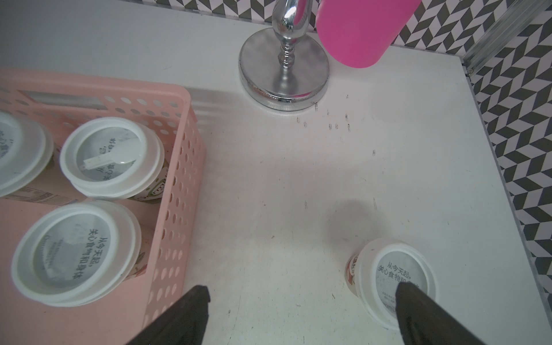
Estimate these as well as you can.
What planar move lines the claw up with the yogurt cup at x=135, y=180, no forward motion? No need to be exact.

0.14 m to the left, 0.01 m up

What is the remaining forward travel for the fingers to reach the yogurt cup at x=135, y=180? No need to be exact.

0.09 m

Which direction and how far sideways to align the fingertips with the white printed lid at x=389, y=262? No need to be exact.

0.09 m to the right

Question for the scene: gripper goes 0.17 m ahead in its facing direction — is the white printed lid at x=389, y=262 still beyond it?

nope

